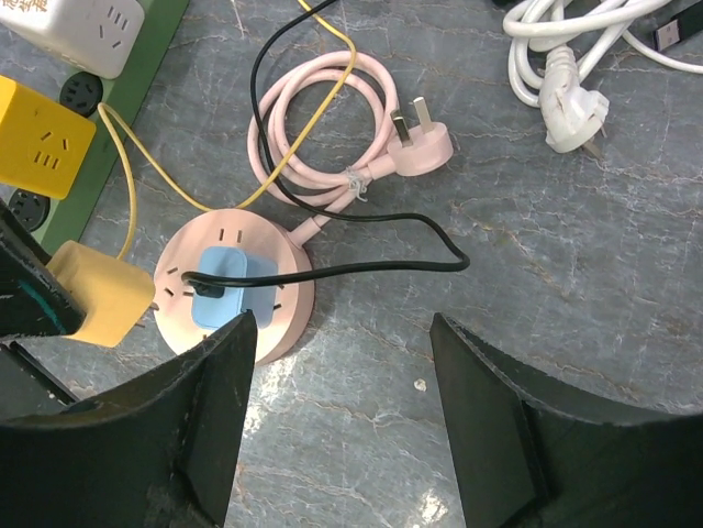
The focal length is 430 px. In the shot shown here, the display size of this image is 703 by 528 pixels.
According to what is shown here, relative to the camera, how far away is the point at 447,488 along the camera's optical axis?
244 millimetres

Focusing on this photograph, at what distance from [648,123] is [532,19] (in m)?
0.089

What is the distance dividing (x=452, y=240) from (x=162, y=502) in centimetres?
21.7

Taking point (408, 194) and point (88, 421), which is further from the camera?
point (408, 194)

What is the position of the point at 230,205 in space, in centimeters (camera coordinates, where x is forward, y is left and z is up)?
(30.1, 8.4, 4.2)

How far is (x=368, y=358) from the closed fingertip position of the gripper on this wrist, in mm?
122

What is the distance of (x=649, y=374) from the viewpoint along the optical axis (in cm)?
22.7

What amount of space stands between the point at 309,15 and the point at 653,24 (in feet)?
0.705

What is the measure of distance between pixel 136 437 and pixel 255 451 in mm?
231

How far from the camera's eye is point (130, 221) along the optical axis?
31.5 cm

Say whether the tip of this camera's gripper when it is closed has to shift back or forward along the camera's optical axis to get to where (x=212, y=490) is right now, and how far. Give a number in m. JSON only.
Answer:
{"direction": "back", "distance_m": 0.048}

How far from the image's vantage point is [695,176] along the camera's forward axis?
0.234m

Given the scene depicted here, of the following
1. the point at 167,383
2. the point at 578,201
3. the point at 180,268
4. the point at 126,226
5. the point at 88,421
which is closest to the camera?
the point at 88,421

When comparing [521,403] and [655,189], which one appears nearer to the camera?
[521,403]

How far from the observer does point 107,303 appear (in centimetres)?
20.3

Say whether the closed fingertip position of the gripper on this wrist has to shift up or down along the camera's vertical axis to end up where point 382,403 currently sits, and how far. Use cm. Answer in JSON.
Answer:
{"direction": "down", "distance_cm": 6.3}

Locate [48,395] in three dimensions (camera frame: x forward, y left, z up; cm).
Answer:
(31.7, 22.4, -9.7)

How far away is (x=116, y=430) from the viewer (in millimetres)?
60

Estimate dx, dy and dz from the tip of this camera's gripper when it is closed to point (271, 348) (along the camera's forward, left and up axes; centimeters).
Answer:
(10.1, 4.3, -2.8)

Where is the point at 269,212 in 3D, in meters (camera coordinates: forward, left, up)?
(0.293, 0.054, 0.035)

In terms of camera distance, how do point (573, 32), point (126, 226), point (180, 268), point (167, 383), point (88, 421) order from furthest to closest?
point (126, 226), point (180, 268), point (573, 32), point (167, 383), point (88, 421)

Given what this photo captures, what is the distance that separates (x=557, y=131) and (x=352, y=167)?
0.382 ft

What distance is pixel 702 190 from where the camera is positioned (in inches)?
9.14

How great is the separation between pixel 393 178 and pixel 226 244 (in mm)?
113

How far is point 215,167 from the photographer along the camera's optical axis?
1.011ft

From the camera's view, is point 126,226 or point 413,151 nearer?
point 413,151

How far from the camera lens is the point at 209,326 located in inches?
8.46
